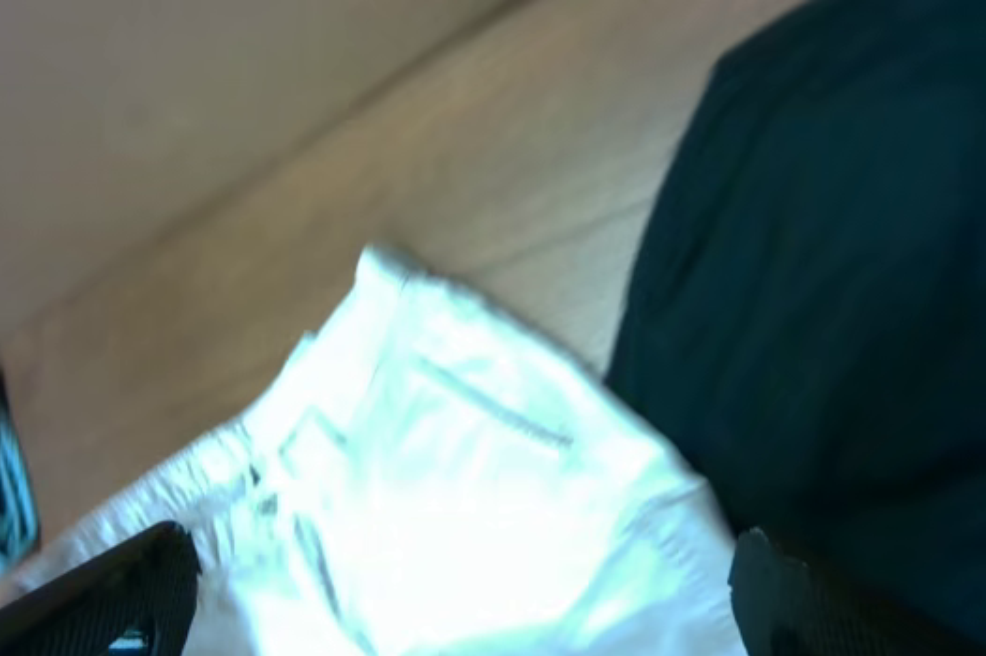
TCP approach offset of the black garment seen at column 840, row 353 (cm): 20.9
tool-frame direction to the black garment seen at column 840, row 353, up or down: down
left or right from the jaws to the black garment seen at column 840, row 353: right
